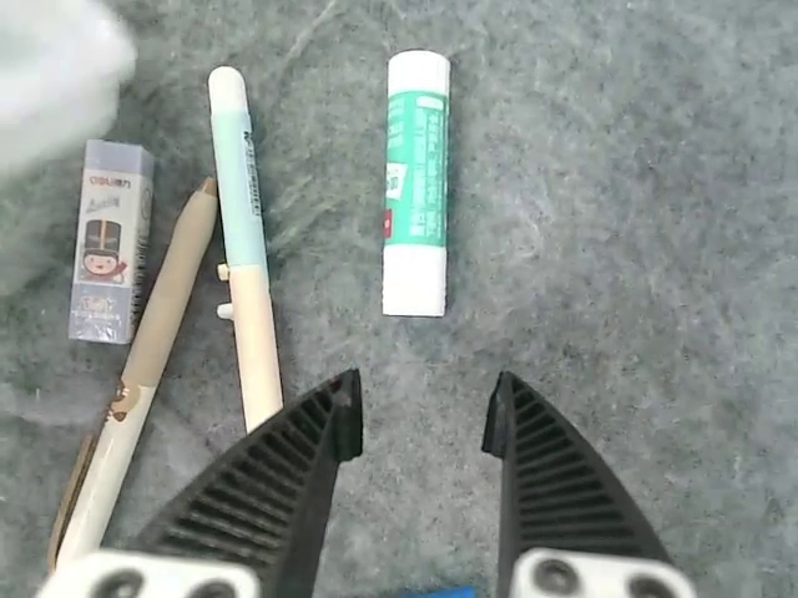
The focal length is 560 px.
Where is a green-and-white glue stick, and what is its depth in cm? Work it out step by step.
Position in the image: (414, 181)
Opposite edges: (413, 315), (417, 50)
Span in pixels = sqrt((417 - 413)^2 + (315 - 50)^2) = 265 px
Physical span ≈ 8.5 cm
Depth = focal length * physical span / span in pixels = 560 * 8.5 / 265 = 18.0 cm
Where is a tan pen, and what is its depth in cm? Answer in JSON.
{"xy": [151, 338], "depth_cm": 17.7}
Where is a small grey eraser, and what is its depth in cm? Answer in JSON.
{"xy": [110, 241], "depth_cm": 17.1}
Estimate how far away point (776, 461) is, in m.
0.20
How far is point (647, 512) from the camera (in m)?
0.20
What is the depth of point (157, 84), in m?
0.18
